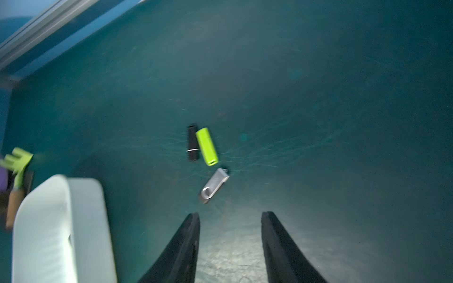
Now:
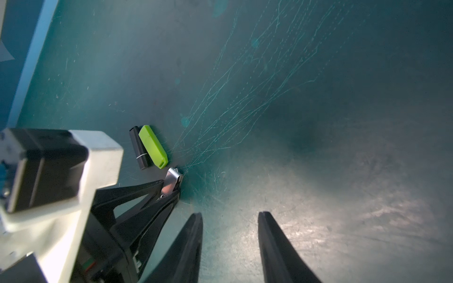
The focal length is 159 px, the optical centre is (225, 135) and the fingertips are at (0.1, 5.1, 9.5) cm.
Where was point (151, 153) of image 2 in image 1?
[205, 151]
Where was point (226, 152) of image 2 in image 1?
[272, 169]
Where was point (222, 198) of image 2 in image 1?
[259, 202]
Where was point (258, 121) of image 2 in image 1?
[304, 156]
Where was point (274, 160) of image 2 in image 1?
[310, 187]
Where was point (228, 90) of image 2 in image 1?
[287, 128]
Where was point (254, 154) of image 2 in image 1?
[295, 177]
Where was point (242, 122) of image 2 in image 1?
[292, 152]
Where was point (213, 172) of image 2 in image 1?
[257, 181]
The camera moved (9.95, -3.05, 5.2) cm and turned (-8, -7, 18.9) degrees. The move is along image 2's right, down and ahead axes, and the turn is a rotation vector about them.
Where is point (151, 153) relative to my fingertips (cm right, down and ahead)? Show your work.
In image 1: (205, 151)
Lens distortion: small
With the camera's turn undone = (205, 151) rotated by (8, 7, -18.9) degrees = (227, 131)
Disparity in x = 227 − 151 = 76 px
Pixels from centre = 227 − 225 = 2 px
Depth = (focal length × move right − pixels from centre × move ahead) / disparity = (159 × 9.95 − 2 × 5.2) / 76 = (1582.05 − 10.4) / 76 = 1571.65 / 76 = 20.7 cm
Right of the camera = (x − centre x) × depth / focal length = (151 − 225) × 20.7 / 159 = -9.6 cm
Down from the camera = (y − centre y) × depth / focal length = (153 − 135) × 20.7 / 159 = 2.3 cm
From the fingertips = (right, down, depth) − fingertips = (-9.6, 2.3, 20.7) − (0.1, 5.1, 9.5) = (-9.7, -2.8, 11.2) cm
Would closing now pinch that exact spot? no
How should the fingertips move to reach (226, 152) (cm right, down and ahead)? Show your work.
In image 1: (272, 169)
Lens distortion: small
With the camera's turn undone = (272, 169) rotated by (8, 7, -18.9) degrees = (298, 127)
Disparity in x = 298 − 226 = 72 px
Pixels from centre = 298 − 225 = 73 px
Depth = (focal length × move right − pixels from centre × move ahead) / disparity = (159 × 9.95 − 73 × 5.2) / 72 = (1582.05 − 379.6) / 72 = 1202.45 / 72 = 16.7 cm
Right of the camera ≈ 0.1 cm
Down from the camera ≈ 1.6 cm
From the fingertips = (right, down, depth) − fingertips = (0.1, 1.6, 16.7) − (0.1, 5.1, 9.5) = (0.0, -3.5, 7.2) cm
Would closing now pinch that exact spot? no
